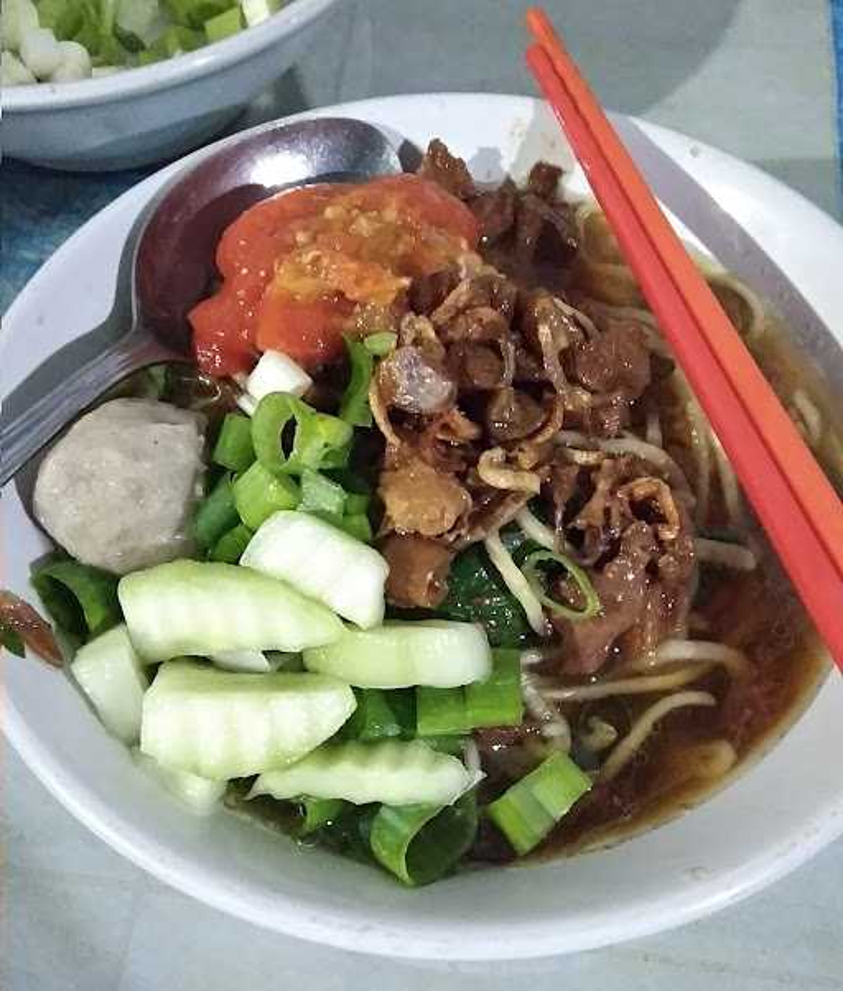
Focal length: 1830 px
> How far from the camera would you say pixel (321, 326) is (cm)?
Depth: 39.0 cm.
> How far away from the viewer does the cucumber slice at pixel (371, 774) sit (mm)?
It's 342 mm away.
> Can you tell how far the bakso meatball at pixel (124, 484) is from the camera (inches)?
14.3 in.
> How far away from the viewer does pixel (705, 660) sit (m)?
0.391 m or so.
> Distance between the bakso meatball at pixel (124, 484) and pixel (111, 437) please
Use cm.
Somewhere around 1.1 cm.
